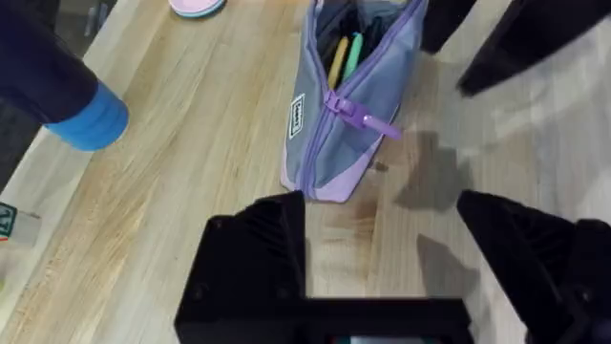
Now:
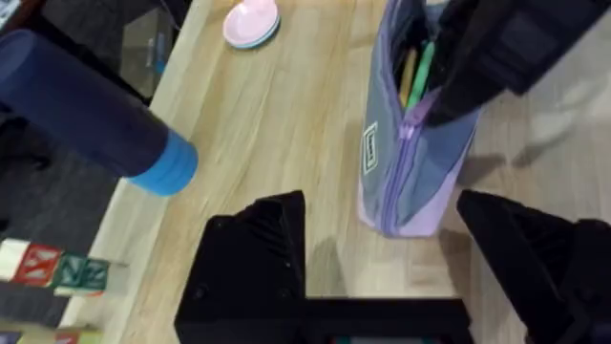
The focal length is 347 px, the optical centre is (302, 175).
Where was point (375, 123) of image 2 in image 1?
[303, 94]
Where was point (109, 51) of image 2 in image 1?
[43, 15]
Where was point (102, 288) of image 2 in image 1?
[7, 234]
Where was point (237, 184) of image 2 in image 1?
[166, 145]
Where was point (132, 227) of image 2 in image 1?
[48, 180]
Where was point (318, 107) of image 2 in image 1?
[255, 81]
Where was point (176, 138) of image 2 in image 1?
[107, 92]
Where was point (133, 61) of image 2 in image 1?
[70, 29]
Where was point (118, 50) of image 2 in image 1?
[54, 13]
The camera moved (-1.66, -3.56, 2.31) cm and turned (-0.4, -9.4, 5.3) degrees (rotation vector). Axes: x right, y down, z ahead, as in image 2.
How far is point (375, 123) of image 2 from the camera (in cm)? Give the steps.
Same point in image 1: (303, 94)
Lens distortion: small
With the camera's turn undone = (303, 94) rotated by (0.4, 9.4, -5.3) degrees = (353, 88)
Shift in y = 88 - 123 = -35 px
Pixels from centre = 88 - 175 = -87 px
Depth = (focal length * move down - pixels from centre * move ahead) / shift = (347 * (-3.56) - (-87) * 2.31) / (-35) = (-1235.32 - (-200.97)) / (-35) = -1034.35 / (-35) = 29.6 cm
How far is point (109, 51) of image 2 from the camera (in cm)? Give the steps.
Same point in image 1: (43, 15)
Lens distortion: small
With the camera's turn undone = (43, 15) rotated by (0.4, 9.4, -5.3) degrees = (110, 48)
Shift in y = 48 - 51 = -3 px, too small to triangulate
Depth by eye ≈ 208.3 cm
